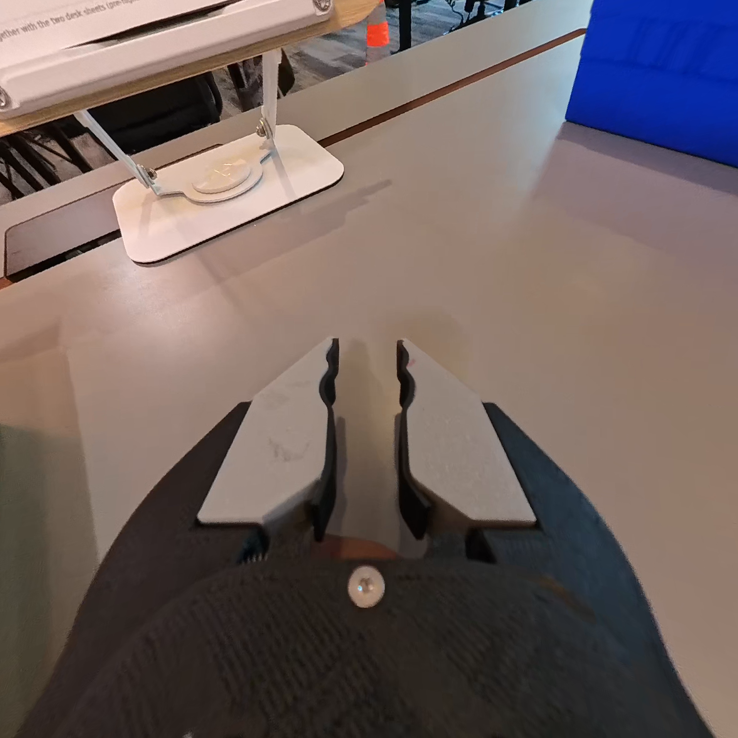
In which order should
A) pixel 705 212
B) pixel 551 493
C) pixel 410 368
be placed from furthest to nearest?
1. pixel 705 212
2. pixel 410 368
3. pixel 551 493

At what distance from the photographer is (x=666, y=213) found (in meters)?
0.240

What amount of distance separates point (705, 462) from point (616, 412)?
4.0cm

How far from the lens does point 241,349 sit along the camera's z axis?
8.65 inches

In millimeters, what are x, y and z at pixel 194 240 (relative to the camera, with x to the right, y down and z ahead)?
(-161, -118, 287)

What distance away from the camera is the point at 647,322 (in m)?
0.194

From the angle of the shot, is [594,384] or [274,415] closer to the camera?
[274,415]

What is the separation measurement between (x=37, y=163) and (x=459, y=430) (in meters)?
2.686

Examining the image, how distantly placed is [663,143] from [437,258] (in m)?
0.244

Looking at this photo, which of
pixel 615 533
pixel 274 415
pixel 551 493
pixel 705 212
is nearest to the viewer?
pixel 551 493

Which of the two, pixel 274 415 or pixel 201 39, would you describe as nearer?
pixel 274 415

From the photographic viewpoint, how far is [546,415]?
171 mm

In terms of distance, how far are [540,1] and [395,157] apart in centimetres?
53.4

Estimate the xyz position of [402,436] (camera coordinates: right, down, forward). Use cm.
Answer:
(0.9, 1.8, 8.4)

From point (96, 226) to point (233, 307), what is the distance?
220 mm

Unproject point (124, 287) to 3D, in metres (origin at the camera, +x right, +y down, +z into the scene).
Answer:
(-0.211, -0.070, 0.268)

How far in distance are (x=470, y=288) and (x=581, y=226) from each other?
110mm

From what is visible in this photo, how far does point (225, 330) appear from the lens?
0.230m

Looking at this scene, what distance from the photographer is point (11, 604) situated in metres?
0.152

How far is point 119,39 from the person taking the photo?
0.176 meters

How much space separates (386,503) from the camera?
0.517 ft

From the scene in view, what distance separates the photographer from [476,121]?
34.8 centimetres

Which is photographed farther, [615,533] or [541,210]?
[541,210]
